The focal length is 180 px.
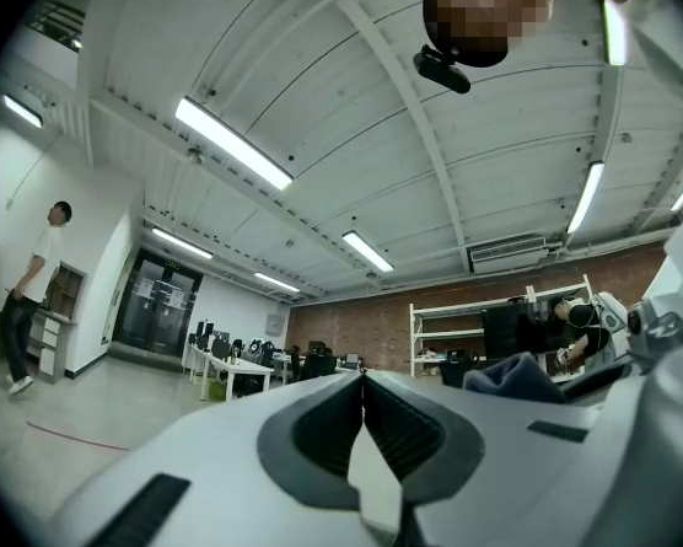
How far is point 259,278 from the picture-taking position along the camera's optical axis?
4.60 m

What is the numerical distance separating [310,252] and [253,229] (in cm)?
114.5

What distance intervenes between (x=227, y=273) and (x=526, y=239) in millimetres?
6341

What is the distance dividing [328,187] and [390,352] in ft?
11.36

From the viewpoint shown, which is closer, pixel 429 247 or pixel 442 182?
pixel 442 182

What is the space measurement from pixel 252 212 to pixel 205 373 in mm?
2733

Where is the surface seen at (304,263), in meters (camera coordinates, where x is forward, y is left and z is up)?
(4.116, 0.841, 0.221)

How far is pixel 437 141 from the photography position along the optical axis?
141.8 centimetres

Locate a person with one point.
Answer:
[35, 295]

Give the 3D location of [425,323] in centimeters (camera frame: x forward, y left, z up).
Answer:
(344.9, -170.8, -103.2)

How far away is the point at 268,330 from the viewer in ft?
16.66

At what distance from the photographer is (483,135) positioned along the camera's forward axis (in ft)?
4.01

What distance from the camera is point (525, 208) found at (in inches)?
70.06

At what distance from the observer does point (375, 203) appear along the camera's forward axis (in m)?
2.31

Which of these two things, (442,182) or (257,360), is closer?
(442,182)

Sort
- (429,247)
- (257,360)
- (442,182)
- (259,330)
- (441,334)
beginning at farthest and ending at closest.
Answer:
(259,330)
(257,360)
(429,247)
(441,334)
(442,182)

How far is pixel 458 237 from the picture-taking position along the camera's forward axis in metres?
2.38

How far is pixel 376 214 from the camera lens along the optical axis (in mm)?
2485
